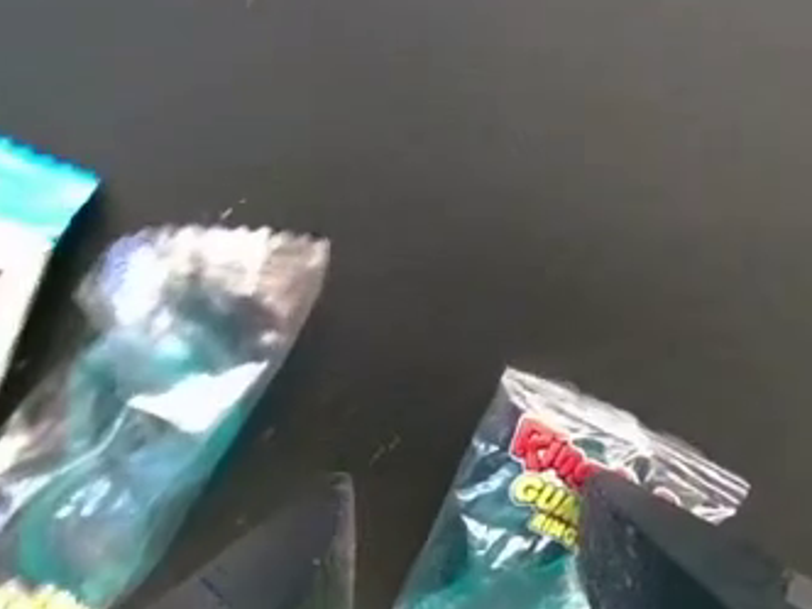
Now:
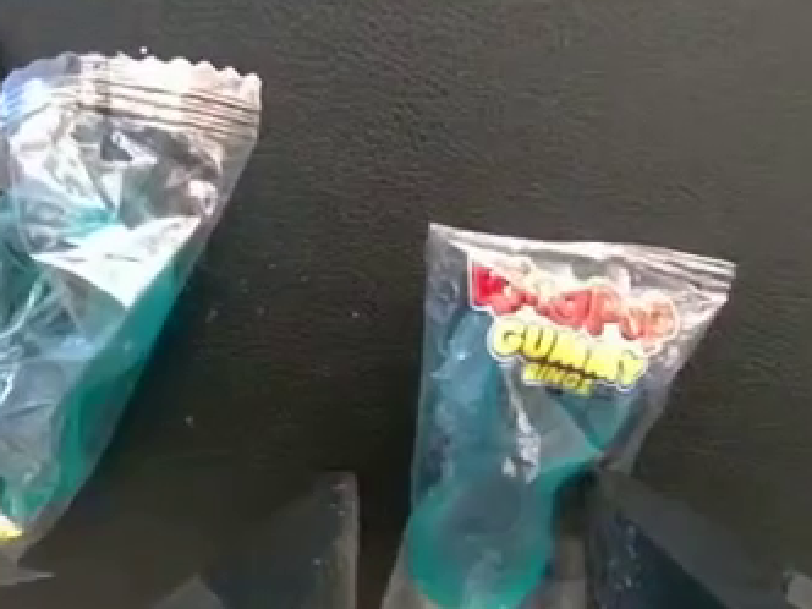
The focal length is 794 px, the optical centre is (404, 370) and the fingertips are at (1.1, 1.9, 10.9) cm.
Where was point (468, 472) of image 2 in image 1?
[474, 585]
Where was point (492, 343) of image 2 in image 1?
[514, 489]
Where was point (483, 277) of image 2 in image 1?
[526, 435]
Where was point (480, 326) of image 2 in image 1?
[510, 472]
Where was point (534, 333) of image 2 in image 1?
[549, 491]
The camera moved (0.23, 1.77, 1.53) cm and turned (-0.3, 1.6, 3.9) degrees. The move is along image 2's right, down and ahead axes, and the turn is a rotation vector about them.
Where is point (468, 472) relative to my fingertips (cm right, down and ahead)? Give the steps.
Same point in image 1: (474, 585)
Lens distortion: small
Corrected for the turn = (474, 585) rotated by (0.3, -1.6, -3.9) degrees = (466, 576)
Parallax in y = 576 - 472 = 104 px
Pixels from centre = 576 - 370 = 206 px
Depth = (focal length × move down - pixels from centre × move ahead) / parallax = (794 × 1.77 - 206 × 1.53) / 104 = (1405.38 - 315.18) / 104 = 1090.2 / 104 = 10.5 cm
Right of the camera = (x - centre x) × depth / focal length = (468 - 404) × 10.5 / 794 = 0.8 cm
Down from the camera = (y - centre y) × depth / focal length = (472 - 370) × 10.5 / 794 = 1.3 cm
From the fingertips = (right, down, depth) - fingertips = (0.8, 1.3, 10.5) - (1.1, 1.9, 10.9) = (-0.3, -0.6, -0.4) cm
Is that point where the fingertips would close? yes
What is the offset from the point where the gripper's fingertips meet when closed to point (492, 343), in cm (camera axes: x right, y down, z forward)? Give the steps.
Same point in image 1: (514, 489)
Lens distortion: small
Corrected for the turn = (514, 489) rotated by (0.3, -1.6, -3.9) degrees = (499, 477)
Parallax in y = 477 - 343 = 134 px
Pixels from centre = 477 - 370 = 107 px
Depth = (focal length × move down - pixels from centre × move ahead) / parallax = (794 × 1.77 - 107 × 1.53) / 134 = (1405.38 - 163.71) / 134 = 1241.67 / 134 = 9.3 cm
Right of the camera = (x - centre x) × depth / focal length = (492 - 404) × 9.3 / 794 = 1.0 cm
Down from the camera = (y - centre y) × depth / focal length = (343 - 370) × 9.3 / 794 = -0.3 cm
From the fingertips = (right, down, depth) - fingertips = (1.0, -0.3, 9.3) - (1.1, 1.9, 10.9) = (-0.1, -2.2, -1.6) cm
Is that point where the fingertips would close? no
